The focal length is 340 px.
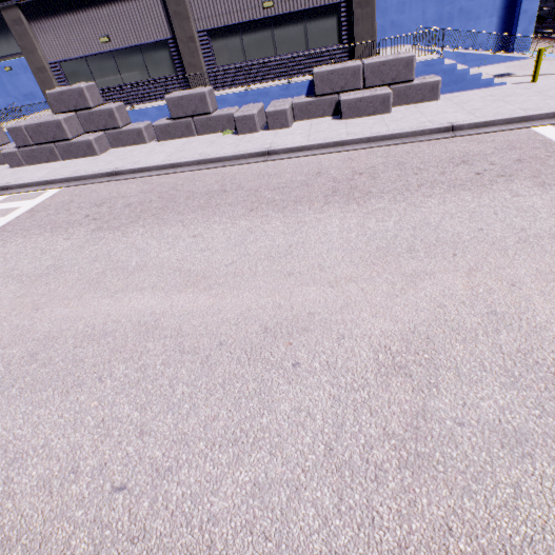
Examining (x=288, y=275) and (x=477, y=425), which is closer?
(x=477, y=425)

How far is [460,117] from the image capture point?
1081 centimetres

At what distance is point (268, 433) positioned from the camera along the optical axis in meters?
3.71

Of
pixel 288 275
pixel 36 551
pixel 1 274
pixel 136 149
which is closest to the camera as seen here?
pixel 36 551

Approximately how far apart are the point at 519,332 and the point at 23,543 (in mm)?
5691

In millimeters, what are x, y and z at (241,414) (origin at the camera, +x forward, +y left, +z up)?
(3944, 404, -1555)

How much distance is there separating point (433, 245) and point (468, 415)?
3.20 meters

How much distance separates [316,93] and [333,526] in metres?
14.5

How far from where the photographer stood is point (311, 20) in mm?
14324

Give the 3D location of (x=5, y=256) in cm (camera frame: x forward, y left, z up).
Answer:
(869, 689, 55)

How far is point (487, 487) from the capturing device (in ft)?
9.71

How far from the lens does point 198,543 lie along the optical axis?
3038 mm

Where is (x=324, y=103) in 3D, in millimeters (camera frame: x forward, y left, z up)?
(13775, -2001, 7319)

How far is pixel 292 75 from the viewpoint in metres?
14.3

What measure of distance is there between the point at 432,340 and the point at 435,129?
8806 millimetres

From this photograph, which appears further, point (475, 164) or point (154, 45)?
point (154, 45)

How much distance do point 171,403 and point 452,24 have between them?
86.1ft

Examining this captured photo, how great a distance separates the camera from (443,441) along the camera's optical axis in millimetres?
3310

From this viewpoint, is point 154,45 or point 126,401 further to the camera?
point 154,45

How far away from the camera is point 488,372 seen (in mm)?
3793

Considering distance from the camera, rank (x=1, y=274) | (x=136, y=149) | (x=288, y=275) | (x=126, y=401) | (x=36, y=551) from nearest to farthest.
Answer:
1. (x=36, y=551)
2. (x=126, y=401)
3. (x=288, y=275)
4. (x=1, y=274)
5. (x=136, y=149)

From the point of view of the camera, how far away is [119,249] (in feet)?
25.9

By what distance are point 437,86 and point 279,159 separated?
7.39 meters
